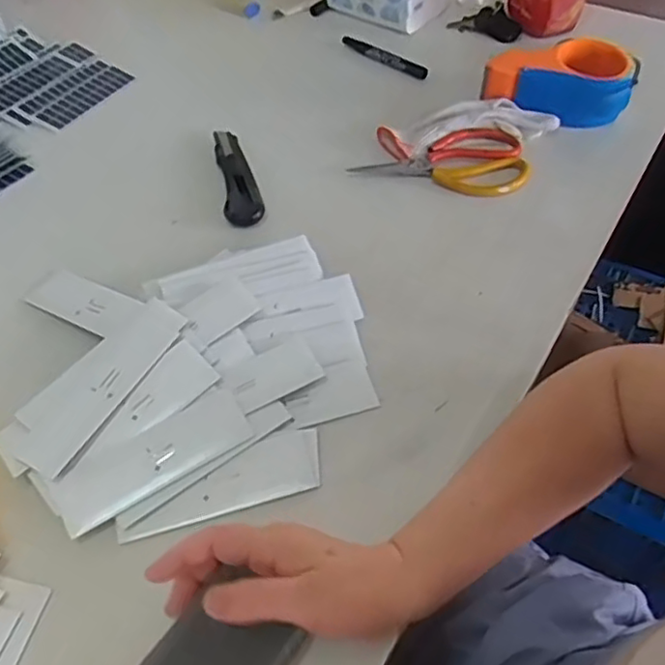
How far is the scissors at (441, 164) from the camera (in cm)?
67.4
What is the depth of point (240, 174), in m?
0.659
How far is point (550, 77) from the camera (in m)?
0.683
